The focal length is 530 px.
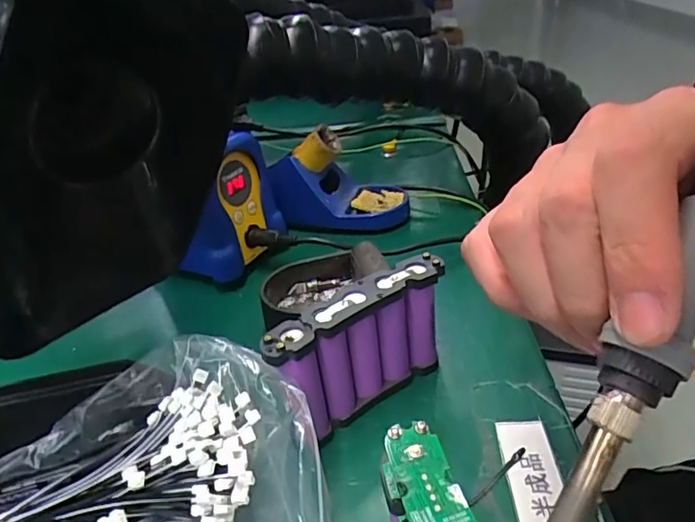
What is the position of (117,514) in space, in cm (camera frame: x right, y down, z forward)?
(-9.0, 10.0, 20.7)

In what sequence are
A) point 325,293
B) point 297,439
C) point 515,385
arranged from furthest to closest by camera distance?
point 325,293 > point 515,385 > point 297,439

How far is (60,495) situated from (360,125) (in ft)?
2.199

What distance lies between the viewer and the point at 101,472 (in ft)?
0.811

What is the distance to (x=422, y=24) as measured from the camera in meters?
0.929

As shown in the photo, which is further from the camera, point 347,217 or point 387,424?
point 347,217

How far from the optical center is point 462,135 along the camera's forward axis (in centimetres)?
74.2

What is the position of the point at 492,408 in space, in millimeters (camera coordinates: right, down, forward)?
(86, 87, 312)

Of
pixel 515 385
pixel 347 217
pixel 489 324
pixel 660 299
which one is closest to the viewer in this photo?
pixel 660 299

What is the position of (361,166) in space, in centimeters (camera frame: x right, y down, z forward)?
(1.9, -12.9, 71.7)

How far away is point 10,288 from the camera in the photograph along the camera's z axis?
25.4 cm

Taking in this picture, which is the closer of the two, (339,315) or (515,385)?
(339,315)

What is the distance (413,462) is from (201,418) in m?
0.106

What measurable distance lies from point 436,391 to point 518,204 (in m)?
0.192

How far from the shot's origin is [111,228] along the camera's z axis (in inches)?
11.91

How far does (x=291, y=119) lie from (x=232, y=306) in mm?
425

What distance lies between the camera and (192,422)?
0.238 meters

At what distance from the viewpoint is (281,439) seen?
25.1 centimetres

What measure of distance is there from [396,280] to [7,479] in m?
0.224

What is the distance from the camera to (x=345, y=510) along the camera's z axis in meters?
0.265

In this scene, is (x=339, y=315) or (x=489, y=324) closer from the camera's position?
(x=339, y=315)

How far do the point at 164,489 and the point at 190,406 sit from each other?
39mm

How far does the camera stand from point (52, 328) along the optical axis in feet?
0.914
